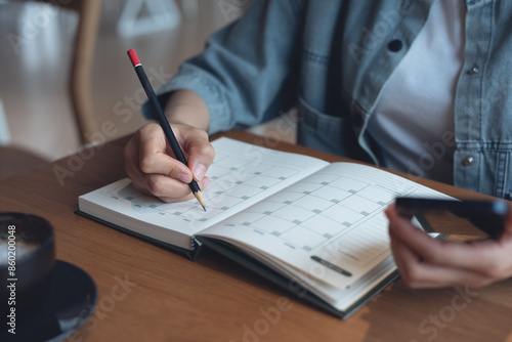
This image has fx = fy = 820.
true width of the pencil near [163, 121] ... 0.6 cm
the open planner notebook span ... 30.2 cm
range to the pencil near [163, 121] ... 73.3 cm
